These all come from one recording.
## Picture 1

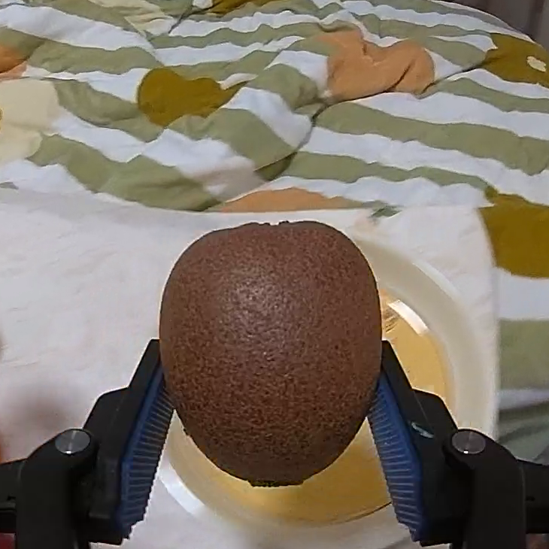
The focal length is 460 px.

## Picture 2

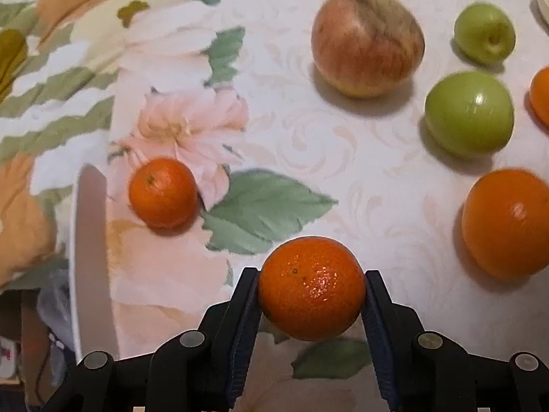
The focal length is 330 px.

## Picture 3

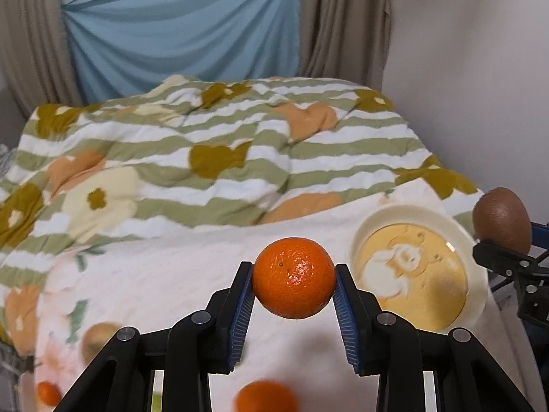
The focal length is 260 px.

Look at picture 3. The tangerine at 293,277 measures 3.6 cm across.
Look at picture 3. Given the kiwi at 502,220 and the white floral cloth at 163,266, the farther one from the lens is the white floral cloth.
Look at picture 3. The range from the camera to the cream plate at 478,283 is 26.3 cm.
